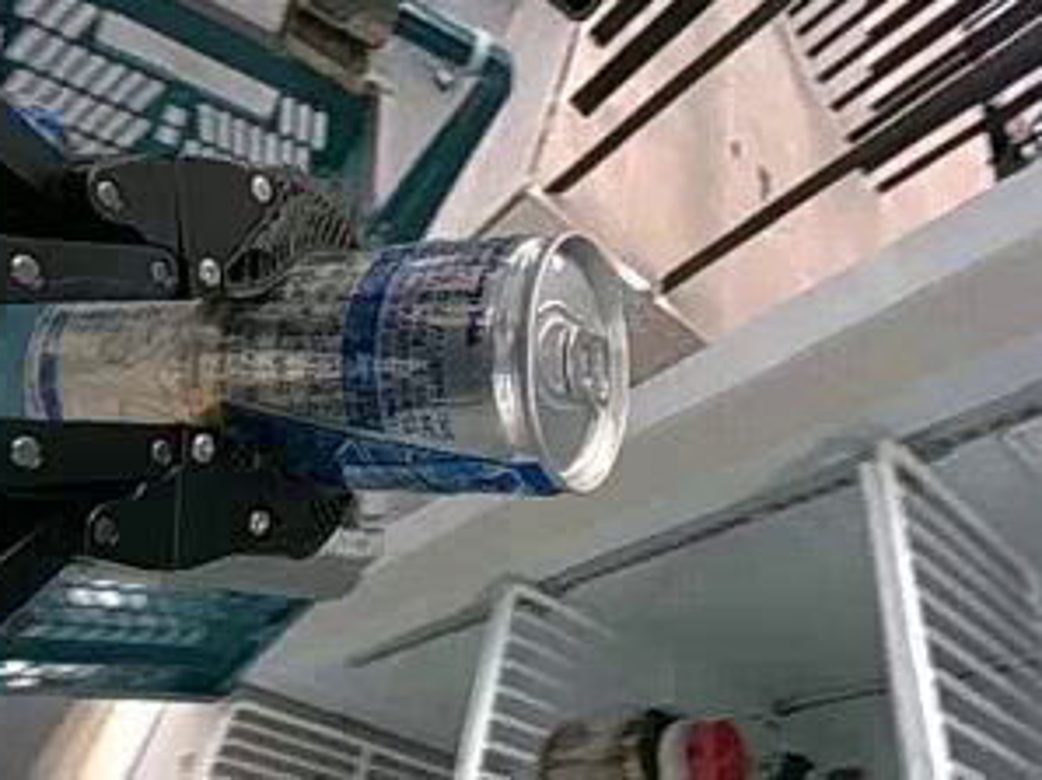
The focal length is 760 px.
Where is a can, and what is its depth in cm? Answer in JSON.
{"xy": [417, 369], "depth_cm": 14.4}
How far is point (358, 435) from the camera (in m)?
0.152
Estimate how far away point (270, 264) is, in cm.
16.2
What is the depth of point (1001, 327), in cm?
31.9
